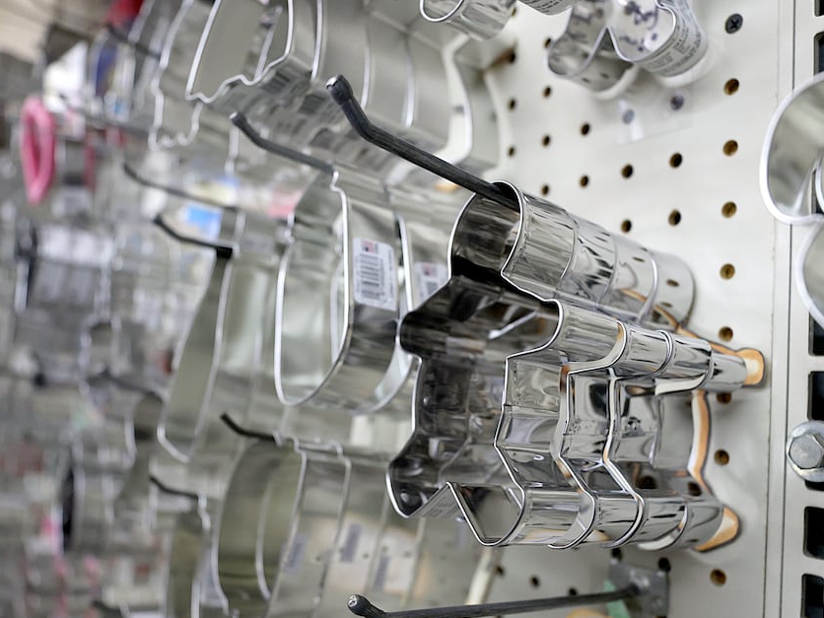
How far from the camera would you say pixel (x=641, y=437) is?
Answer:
Somewhere near 32.7 centimetres.
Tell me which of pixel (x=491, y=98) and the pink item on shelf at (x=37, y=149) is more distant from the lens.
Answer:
My answer is the pink item on shelf at (x=37, y=149).
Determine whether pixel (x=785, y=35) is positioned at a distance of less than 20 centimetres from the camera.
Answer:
no
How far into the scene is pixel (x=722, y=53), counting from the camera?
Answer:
34.3 centimetres from the camera.
